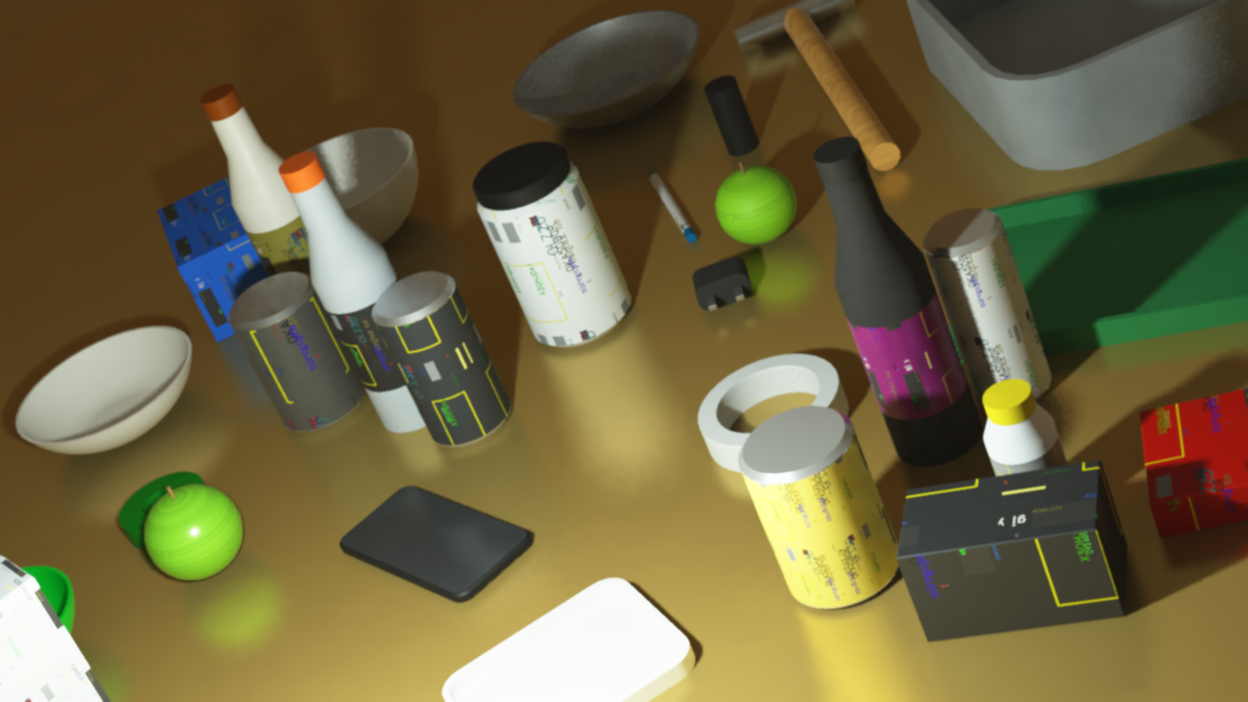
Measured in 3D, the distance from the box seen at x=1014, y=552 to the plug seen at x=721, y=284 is 0.5 m.
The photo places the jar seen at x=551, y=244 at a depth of 1.8 m.
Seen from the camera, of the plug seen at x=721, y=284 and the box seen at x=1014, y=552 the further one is the plug.
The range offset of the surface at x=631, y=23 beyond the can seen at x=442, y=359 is 0.5 m.
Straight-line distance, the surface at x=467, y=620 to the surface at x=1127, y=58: 0.6 m.
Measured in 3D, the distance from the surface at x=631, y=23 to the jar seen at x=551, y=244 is 0.5 m.
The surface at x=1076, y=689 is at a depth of 1.4 m.
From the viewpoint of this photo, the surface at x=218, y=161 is 2.4 m away.
